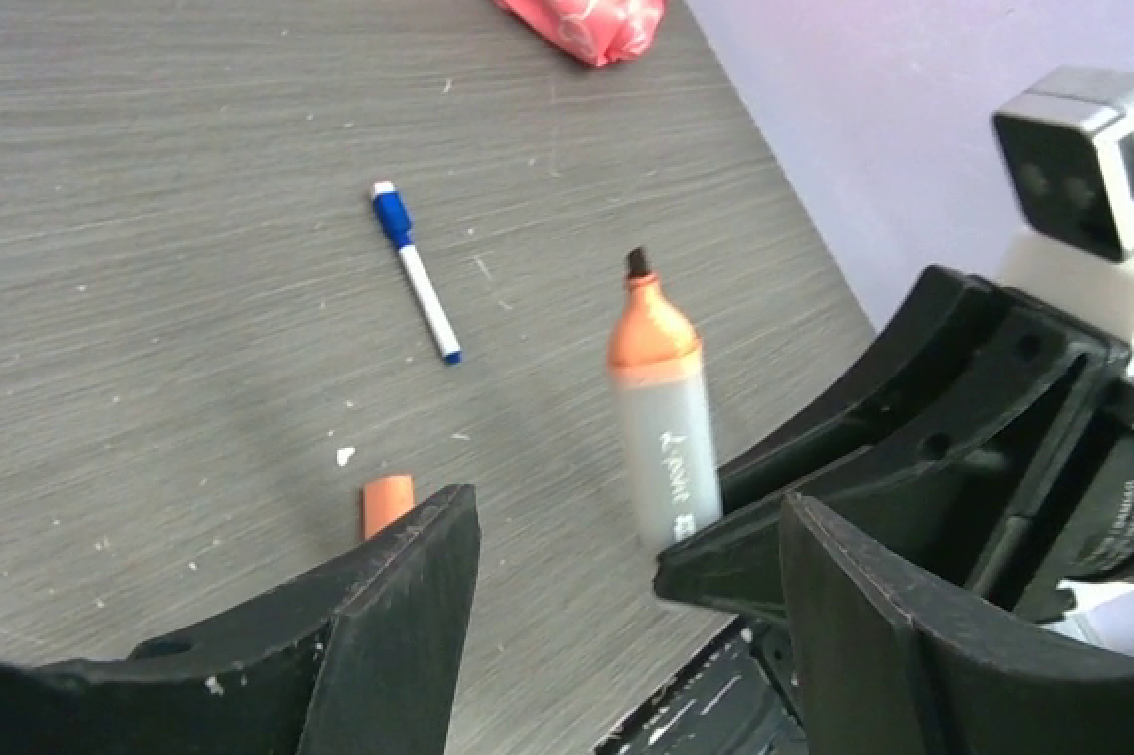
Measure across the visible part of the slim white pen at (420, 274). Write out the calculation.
Actual size ~ 10.9 cm
Endpoints: (377, 183), (461, 359)
Apparent size = sqrt((461 - 377)**2 + (359 - 183)**2) = 195 px
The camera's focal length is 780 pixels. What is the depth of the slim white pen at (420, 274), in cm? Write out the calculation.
Depth = focal length * actual size / apparent size = 780 * 10.9 / 195 = 43.6 cm
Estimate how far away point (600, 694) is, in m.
0.416
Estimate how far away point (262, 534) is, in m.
0.342
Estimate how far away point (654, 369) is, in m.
0.186
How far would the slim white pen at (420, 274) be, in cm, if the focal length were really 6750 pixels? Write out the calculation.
Depth = focal length * actual size / apparent size = 6750 * 10.9 / 195 = 377.3 cm
